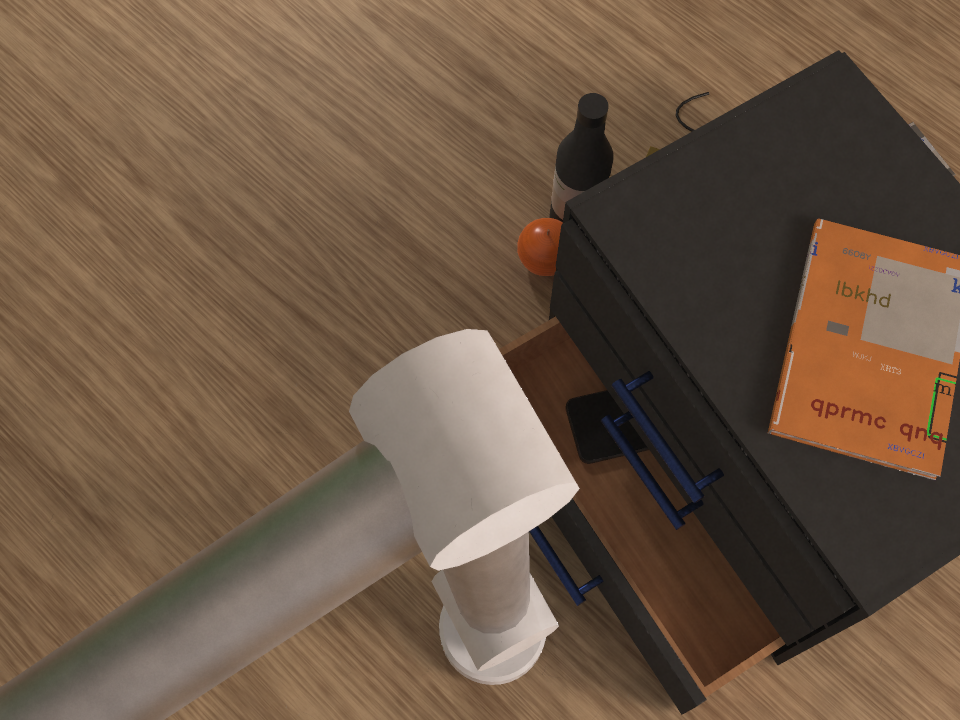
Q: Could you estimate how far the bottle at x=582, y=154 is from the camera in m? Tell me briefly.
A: Maybe 1.22 meters.
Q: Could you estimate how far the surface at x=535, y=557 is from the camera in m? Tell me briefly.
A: Maybe 1.24 meters.
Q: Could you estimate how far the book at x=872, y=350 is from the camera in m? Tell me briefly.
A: Maybe 0.99 meters.
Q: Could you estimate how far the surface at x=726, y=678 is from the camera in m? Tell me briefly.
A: Maybe 1.12 meters.
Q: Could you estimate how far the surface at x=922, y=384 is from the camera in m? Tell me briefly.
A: Maybe 0.98 meters.
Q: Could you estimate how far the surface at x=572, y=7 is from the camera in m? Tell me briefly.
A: Maybe 1.49 meters.
